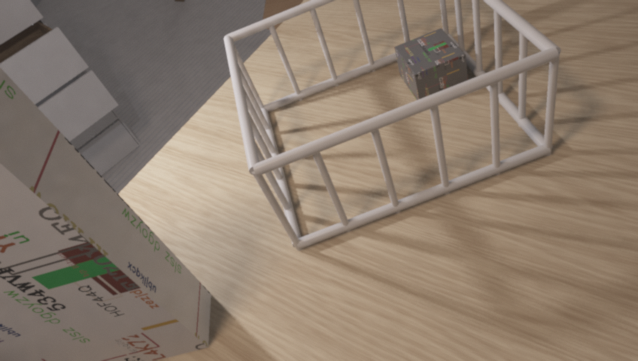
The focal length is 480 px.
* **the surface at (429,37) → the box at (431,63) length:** 49 mm.
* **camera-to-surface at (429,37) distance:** 554 mm.
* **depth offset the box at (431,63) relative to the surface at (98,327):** 145 mm.
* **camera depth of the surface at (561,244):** 391 mm.
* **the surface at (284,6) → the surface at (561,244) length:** 1288 mm.
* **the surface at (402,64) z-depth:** 559 mm.
